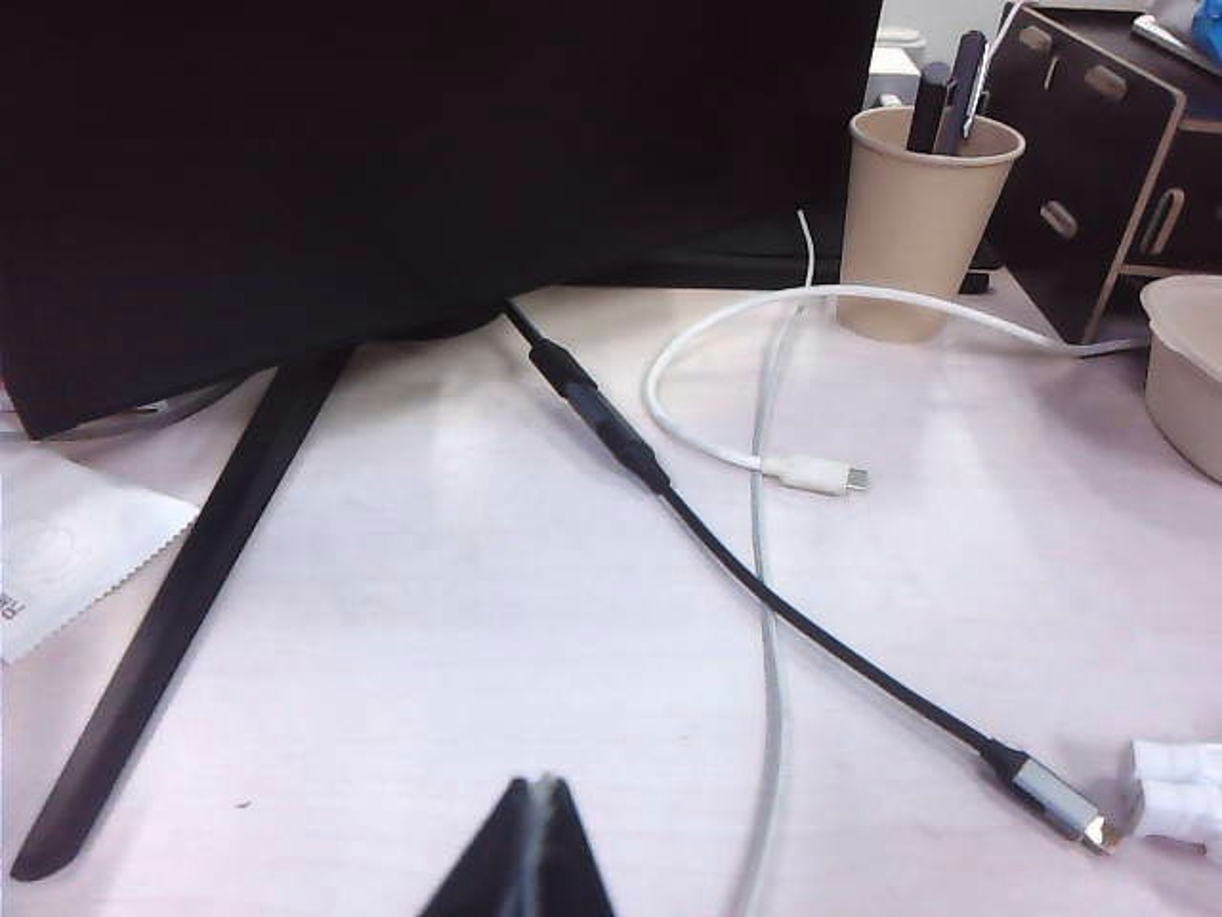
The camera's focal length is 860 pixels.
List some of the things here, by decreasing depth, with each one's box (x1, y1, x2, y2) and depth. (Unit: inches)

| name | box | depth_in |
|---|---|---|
| white plastic object | [865, 46, 920, 107] | 19.5 |
| black pen | [934, 31, 987, 155] | 15.6 |
| brown paper cup | [836, 107, 1025, 342] | 15.1 |
| black pen | [907, 61, 951, 155] | 13.5 |
| white paper packet | [0, 441, 197, 663] | 11.6 |
| black monitor | [0, 0, 880, 436] | 10.0 |
| white plastic object | [1132, 739, 1222, 787] | 8.8 |
| black USB-C cable | [504, 302, 1119, 852] | 8.6 |
| gray cable | [729, 210, 815, 917] | 8.2 |

